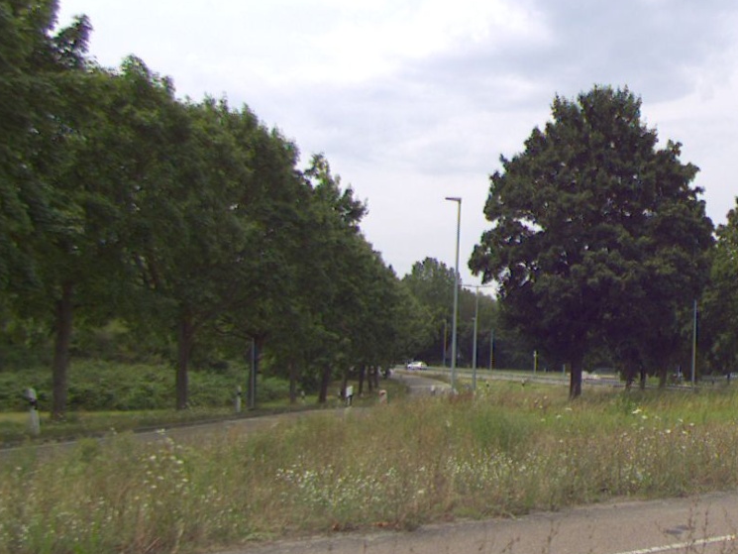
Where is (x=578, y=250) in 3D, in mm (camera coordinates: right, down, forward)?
(9290, -1215, 43342)

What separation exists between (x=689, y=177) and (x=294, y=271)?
19.6 m

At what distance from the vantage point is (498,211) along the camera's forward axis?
47709mm

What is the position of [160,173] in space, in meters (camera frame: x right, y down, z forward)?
(-5.63, -2.74, 30.05)

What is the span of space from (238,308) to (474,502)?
146 ft

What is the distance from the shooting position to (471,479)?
26.8ft

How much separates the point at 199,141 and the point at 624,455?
25.6m

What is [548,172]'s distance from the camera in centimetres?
4546

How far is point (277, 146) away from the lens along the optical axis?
43100 mm

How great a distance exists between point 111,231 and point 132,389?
4495 cm

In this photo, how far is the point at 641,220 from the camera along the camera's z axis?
45084 mm

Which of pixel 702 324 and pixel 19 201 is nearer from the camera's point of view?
pixel 19 201

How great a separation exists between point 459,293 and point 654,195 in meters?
10.7

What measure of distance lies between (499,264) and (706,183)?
11.6m

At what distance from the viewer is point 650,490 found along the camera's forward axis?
28.3 feet

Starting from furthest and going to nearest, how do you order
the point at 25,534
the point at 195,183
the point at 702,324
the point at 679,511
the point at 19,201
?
the point at 702,324
the point at 195,183
the point at 19,201
the point at 679,511
the point at 25,534

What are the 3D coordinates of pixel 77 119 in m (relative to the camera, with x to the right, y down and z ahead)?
(-6.23, -3.30, 24.09)

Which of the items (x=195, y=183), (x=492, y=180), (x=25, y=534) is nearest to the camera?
(x=25, y=534)

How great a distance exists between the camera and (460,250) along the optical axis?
40.8 m

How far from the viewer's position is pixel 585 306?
157 ft

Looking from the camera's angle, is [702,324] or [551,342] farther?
[702,324]

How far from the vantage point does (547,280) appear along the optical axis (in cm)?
4293

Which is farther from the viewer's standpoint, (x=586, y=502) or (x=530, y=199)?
(x=530, y=199)
